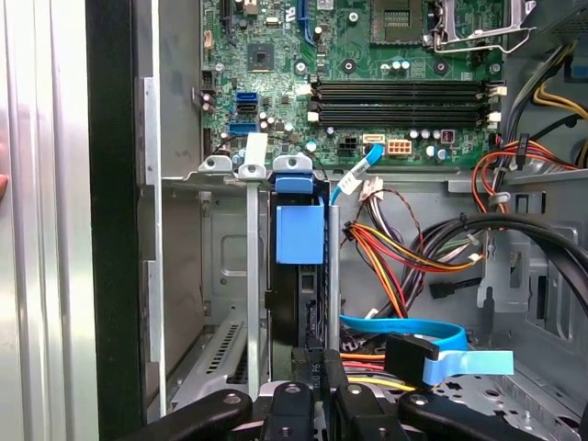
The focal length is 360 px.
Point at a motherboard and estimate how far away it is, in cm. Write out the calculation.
Position in the image: (337, 77)
Edges: (201, 84), (495, 84)
Apparent span = 495 - 201 = 294 px
True span ≈ 23.2 cm
Depth = focal length * true span / apparent span = 360 * 23.2 / 294 = 28.4 cm
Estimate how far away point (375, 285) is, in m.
0.315
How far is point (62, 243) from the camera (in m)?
0.324
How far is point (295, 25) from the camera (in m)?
0.291
